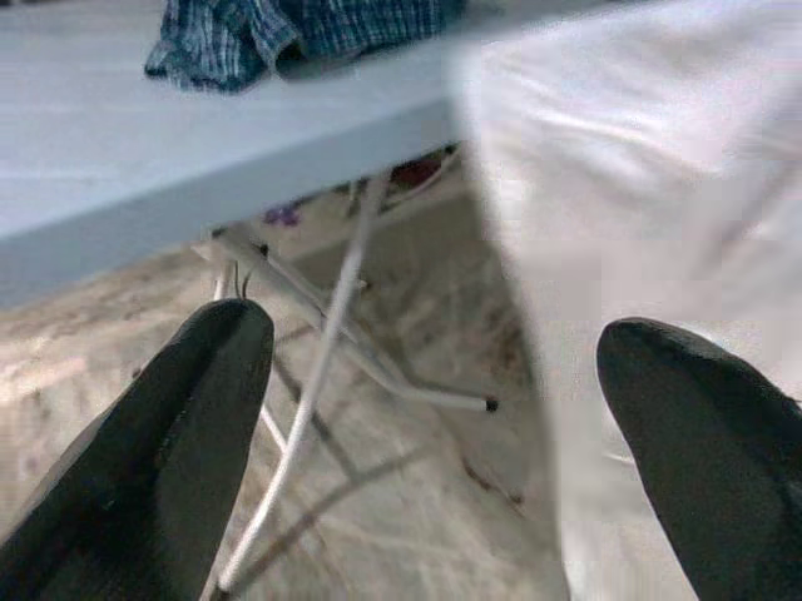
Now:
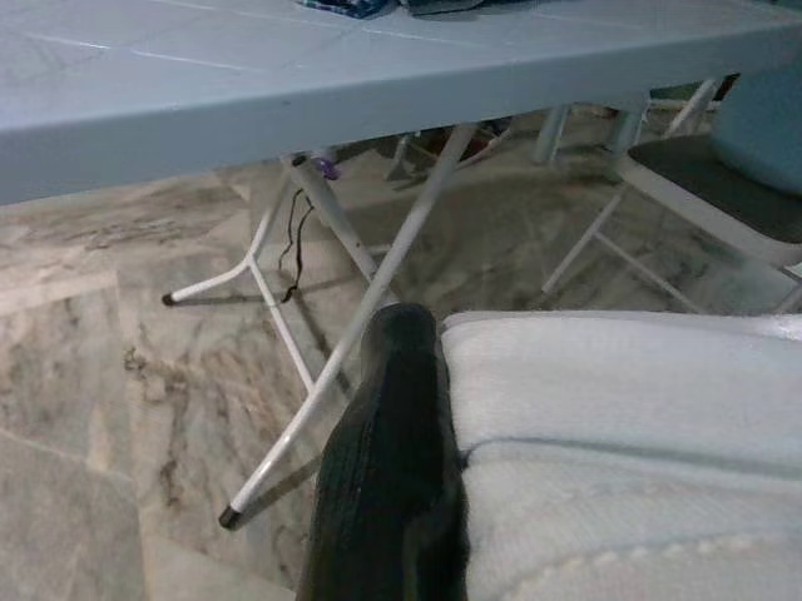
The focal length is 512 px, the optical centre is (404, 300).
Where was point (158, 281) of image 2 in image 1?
[127, 357]
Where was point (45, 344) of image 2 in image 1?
[17, 444]
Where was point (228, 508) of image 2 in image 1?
[216, 590]
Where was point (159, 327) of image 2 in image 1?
hidden
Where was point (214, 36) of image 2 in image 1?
[77, 141]
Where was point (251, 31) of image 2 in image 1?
[116, 128]
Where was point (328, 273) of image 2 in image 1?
[297, 321]
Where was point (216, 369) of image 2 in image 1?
hidden
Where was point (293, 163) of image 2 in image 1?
[213, 234]
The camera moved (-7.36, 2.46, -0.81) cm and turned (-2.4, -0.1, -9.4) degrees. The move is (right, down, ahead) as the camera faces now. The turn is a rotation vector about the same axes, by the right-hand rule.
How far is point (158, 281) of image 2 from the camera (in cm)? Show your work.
Match in image 1: (127, 357)
Lens distortion: small
Corrected for the turn = (127, 357) rotated by (2.4, 0.1, 9.4) degrees = (125, 290)
Parallax in x = 125 − 158 = -33 px
Pixels from centre = 125 − 404 = -279 px
Depth = (focal length × move right − pixels from centre × move ahead) / parallax = (512 × (-7.36) − (-279) × (-0.81)) / (-33) = (-3768.32 − 225.99) / (-33) = -3994.31 / (-33) = 121.0 cm
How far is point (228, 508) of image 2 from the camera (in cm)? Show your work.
Match in image 1: (216, 590)
Lens distortion: small
Corrected for the turn = (216, 590) rotated by (2.4, 0.1, 9.4) degrees = (179, 529)
Parallax in x = 179 − 228 = -49 px
Pixels from centre = 179 − 404 = -225 px
Depth = (focal length × move right − pixels from centre × move ahead) / parallax = (512 × (-7.36) − (-225) × (-0.81)) / (-49) = (-3768.32 − 182.25) / (-49) = -3950.57 / (-49) = 80.6 cm
